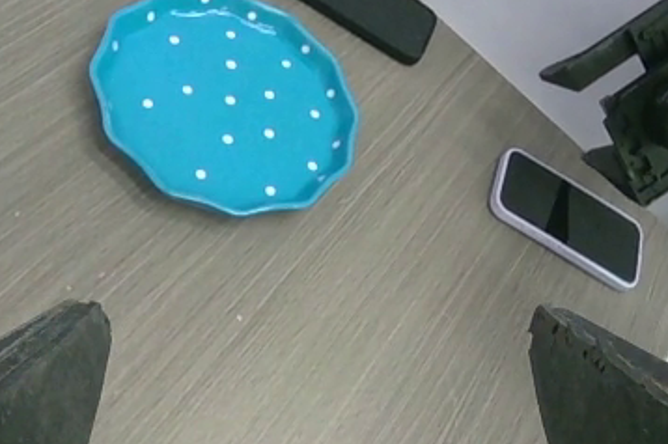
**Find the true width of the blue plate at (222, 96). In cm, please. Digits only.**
19.5

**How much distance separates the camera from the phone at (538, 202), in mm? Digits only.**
626

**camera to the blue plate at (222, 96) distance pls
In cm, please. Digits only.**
54.1

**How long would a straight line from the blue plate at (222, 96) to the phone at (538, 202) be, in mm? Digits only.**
280

